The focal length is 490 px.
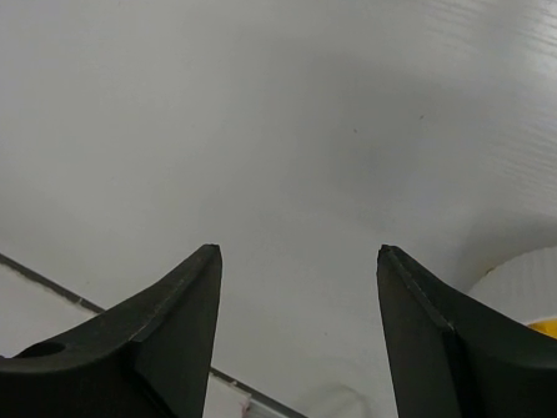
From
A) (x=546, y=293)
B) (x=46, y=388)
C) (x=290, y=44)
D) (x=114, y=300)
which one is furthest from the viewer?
(x=114, y=300)

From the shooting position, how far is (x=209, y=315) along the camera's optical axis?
132mm

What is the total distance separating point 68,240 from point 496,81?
14.62 inches

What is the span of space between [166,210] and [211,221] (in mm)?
40

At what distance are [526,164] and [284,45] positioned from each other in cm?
16.2

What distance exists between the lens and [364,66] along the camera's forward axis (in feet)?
0.947

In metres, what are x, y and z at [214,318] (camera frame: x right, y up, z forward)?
(-0.018, -0.030, 0.139)

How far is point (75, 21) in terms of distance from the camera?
0.363 m

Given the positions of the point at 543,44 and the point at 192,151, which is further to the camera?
the point at 192,151

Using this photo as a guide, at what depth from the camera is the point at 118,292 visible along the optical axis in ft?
1.457

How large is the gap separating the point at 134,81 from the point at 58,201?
14.3 cm

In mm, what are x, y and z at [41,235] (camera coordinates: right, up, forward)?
(-215, -23, 459)

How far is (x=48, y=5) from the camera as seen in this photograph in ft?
1.208

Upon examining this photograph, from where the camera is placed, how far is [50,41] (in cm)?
37.9

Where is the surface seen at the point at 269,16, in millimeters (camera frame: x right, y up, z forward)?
(-6, 120, 302)

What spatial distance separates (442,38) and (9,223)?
415 millimetres

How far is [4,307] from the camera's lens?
0.509 metres

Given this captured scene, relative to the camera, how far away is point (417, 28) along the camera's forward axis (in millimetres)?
269

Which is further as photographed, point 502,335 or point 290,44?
point 290,44

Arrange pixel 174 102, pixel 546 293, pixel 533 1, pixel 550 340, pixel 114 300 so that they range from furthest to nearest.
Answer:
pixel 114 300 > pixel 174 102 > pixel 533 1 > pixel 546 293 > pixel 550 340

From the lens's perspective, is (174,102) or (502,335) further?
(174,102)

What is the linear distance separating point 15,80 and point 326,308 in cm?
31.0

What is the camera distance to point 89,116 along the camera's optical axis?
15.29 inches
